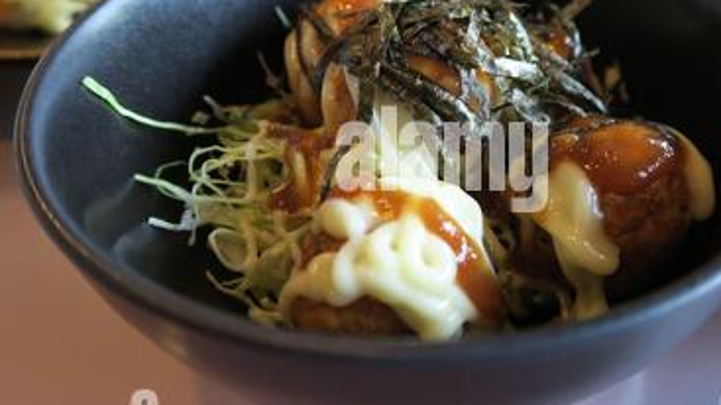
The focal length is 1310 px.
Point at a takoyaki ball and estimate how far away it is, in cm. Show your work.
Location: (639, 191)
Opposite edges: (608, 118), (665, 264)
Apparent size = √((665 − 608)² + (264 − 118)²) = 157 px
Physical size ≈ 3.2 cm
Depth = focal length × physical size ÷ apparent size = 1310 × 3.2 ÷ 157 = 26.7 cm
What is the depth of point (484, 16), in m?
0.290
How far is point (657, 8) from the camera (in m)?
0.308
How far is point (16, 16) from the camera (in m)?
0.369
